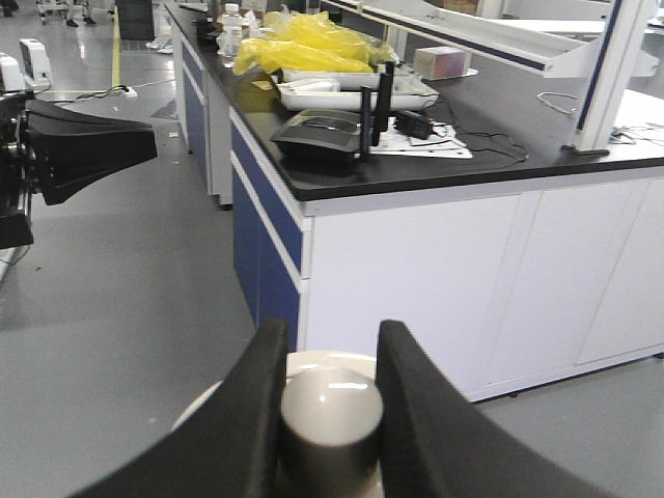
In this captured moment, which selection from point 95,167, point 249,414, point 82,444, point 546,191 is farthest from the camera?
point 82,444

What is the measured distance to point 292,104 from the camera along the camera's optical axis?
1330 mm

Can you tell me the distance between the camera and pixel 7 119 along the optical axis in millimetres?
298

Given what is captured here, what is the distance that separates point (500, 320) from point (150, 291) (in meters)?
1.256

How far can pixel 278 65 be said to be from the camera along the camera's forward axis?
1.555 m

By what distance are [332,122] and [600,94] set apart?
0.603 meters

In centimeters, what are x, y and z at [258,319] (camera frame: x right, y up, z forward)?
(-23.6, -27.1, 160.1)

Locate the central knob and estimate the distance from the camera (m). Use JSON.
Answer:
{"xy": [329, 414], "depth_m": 0.099}

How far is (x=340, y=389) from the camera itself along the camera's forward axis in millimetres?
102

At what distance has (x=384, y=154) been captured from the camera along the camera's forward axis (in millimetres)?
1125

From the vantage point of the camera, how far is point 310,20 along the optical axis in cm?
167.3

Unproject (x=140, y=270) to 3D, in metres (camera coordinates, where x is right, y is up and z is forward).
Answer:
(-0.765, -0.150, 2.029)

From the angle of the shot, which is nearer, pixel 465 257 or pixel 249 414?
pixel 249 414

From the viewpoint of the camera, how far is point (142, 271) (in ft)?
6.639

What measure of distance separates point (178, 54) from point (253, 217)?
75.18 inches

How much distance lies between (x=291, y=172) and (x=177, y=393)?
846 millimetres

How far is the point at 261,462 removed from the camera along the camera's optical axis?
0.075 m

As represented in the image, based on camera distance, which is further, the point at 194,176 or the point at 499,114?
the point at 194,176
